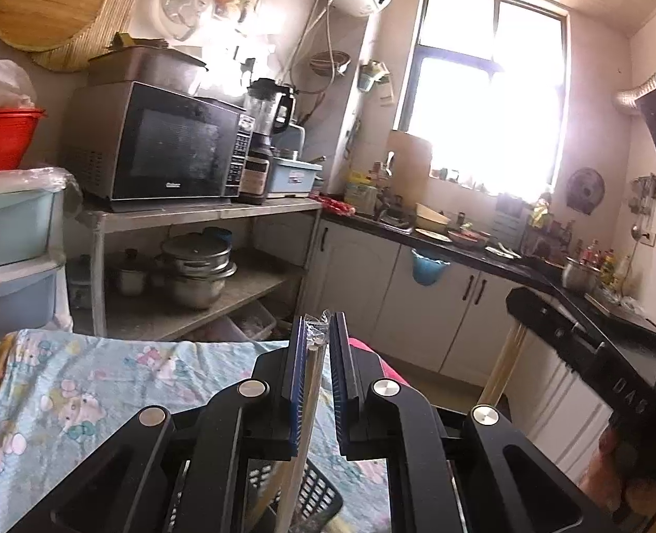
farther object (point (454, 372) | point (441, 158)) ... point (441, 158)
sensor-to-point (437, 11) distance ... 1.7 metres
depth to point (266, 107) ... 1.0 metres
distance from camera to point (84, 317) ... 0.7 metres
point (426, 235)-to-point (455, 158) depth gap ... 0.3 metres
